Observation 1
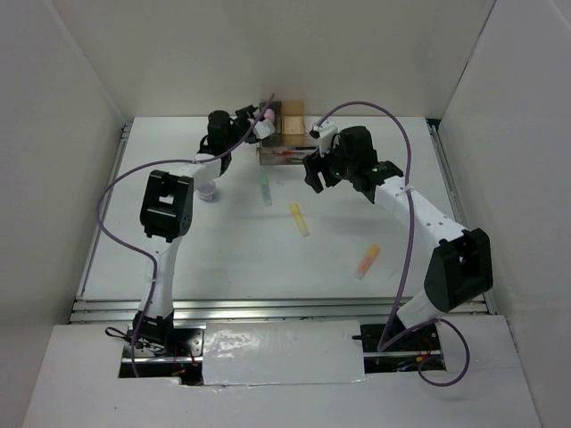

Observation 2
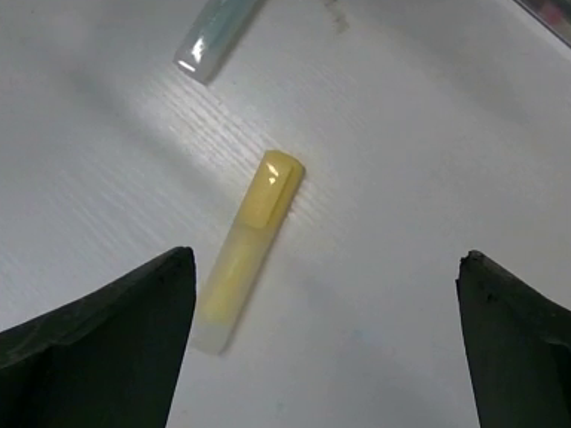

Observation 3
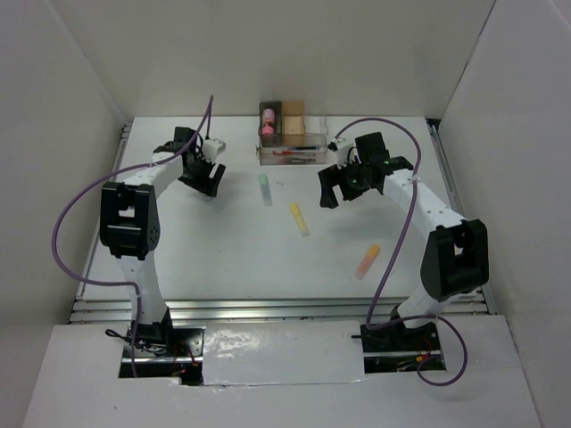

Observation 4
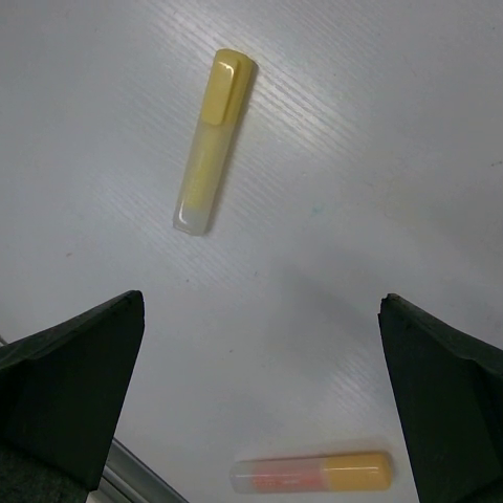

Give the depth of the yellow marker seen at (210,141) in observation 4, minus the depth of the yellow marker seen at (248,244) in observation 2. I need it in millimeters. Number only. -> -64
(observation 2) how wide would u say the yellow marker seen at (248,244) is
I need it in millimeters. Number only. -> 25
